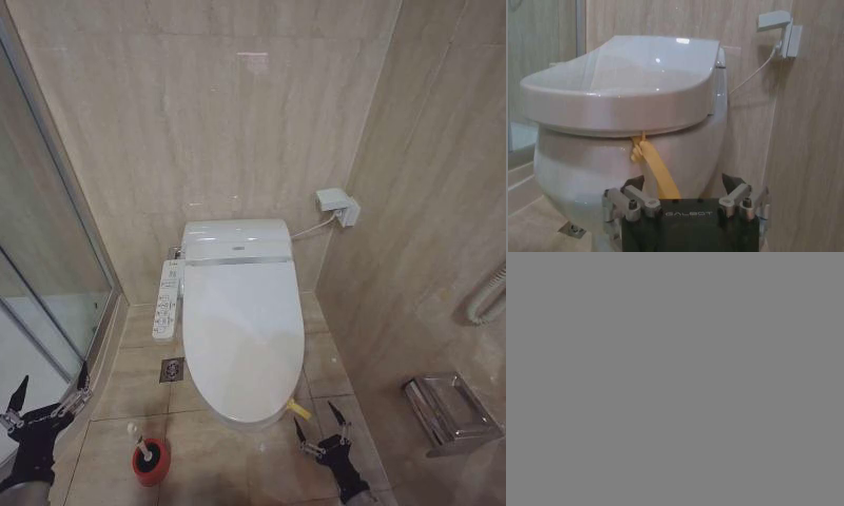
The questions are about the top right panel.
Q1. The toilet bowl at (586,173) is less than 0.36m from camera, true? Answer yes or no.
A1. Yes.

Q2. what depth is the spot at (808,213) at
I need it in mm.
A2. 437mm.

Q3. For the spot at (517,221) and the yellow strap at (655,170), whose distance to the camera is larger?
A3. The spot at (517,221).

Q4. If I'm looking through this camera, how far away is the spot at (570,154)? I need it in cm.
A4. 22.8cm.

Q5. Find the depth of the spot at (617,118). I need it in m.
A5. 0.217m.

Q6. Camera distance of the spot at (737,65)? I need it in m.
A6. 0.796m.

